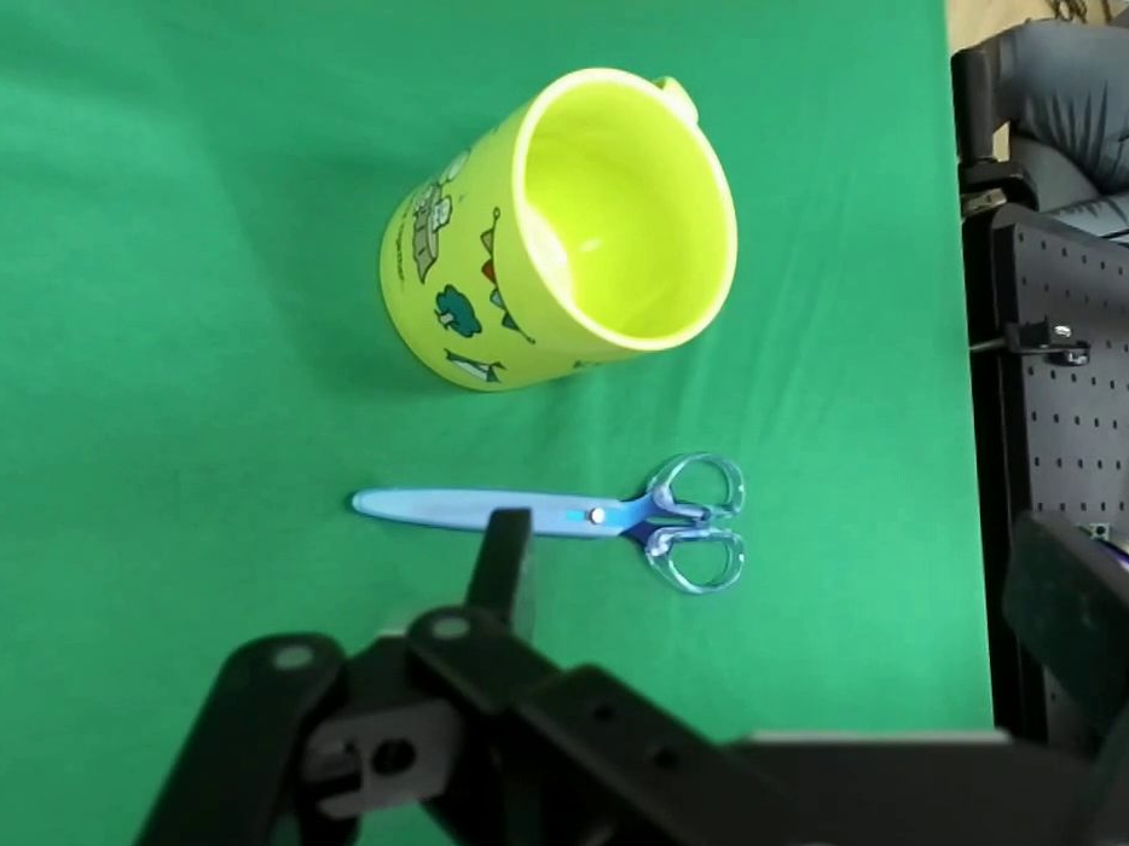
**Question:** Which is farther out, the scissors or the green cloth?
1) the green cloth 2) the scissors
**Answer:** 2

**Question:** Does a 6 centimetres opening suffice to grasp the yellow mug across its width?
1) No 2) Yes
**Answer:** 1

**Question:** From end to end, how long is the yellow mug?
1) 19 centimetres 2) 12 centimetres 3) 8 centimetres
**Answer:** 2

